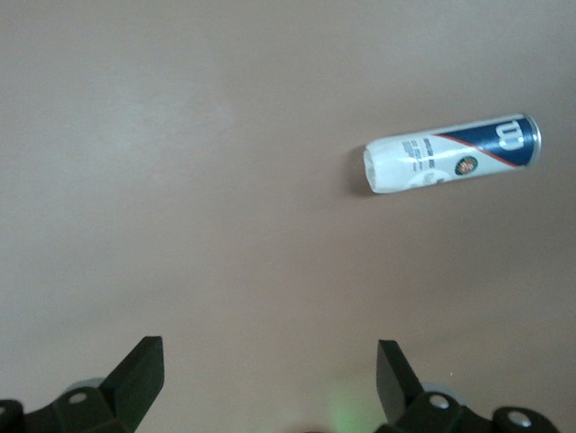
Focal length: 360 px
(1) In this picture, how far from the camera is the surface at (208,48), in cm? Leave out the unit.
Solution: 49
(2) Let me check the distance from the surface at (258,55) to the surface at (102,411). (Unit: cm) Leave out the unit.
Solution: 48
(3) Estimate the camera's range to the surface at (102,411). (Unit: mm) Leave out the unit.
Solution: 97
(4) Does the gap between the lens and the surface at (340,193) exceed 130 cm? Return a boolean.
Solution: false
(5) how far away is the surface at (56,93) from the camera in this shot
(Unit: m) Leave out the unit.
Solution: 0.50
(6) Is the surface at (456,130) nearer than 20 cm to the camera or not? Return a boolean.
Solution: false
